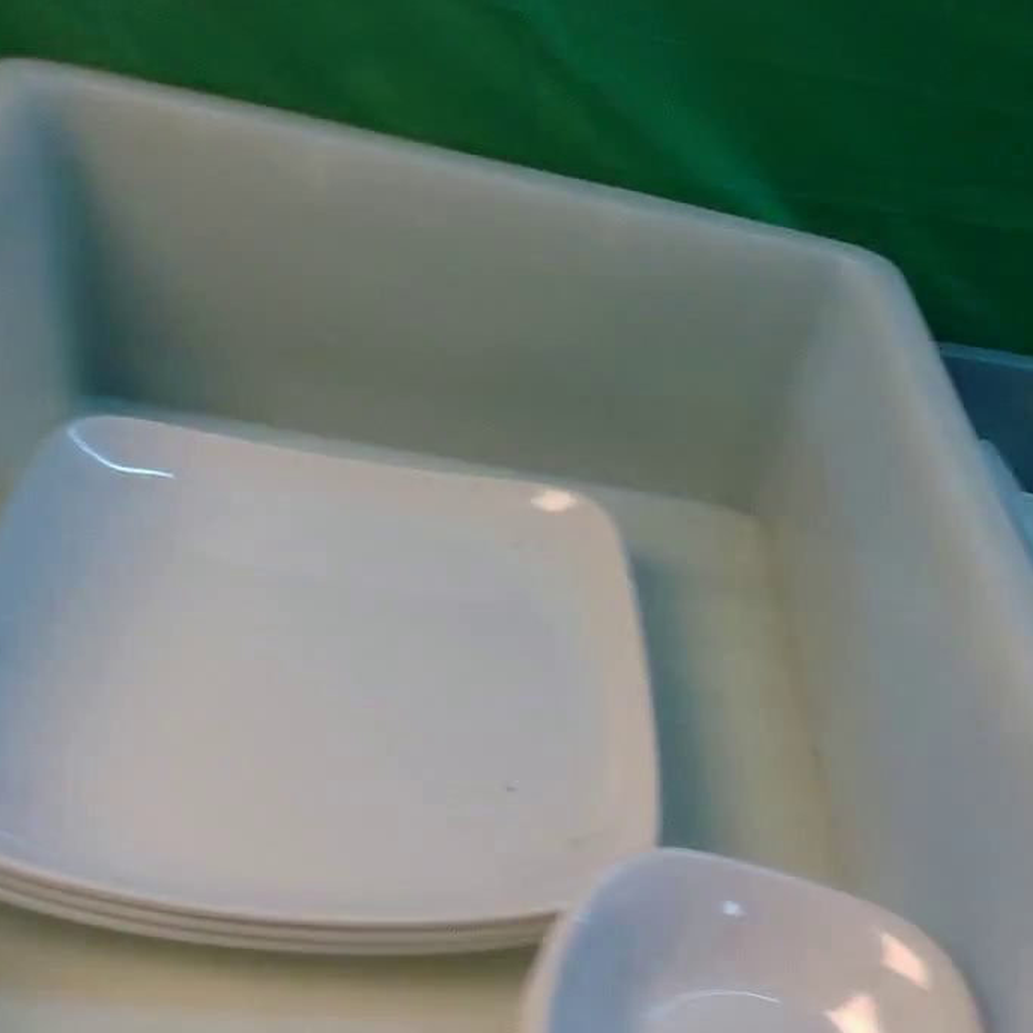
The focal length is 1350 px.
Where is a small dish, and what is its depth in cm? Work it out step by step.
Position in the image: (720, 966)
Endpoints: (539, 959), (948, 959)
Apparent size = 948 - 539 = 409 px
Real size: about 12.1 cm
Depth = focal length * real size / apparent size = 1350 * 12.1 / 409 = 39.9 cm
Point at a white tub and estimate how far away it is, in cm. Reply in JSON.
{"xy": [119, 244], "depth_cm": 56.0}
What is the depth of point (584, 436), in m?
0.65
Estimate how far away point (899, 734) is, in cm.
48.2
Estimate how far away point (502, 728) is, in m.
0.50
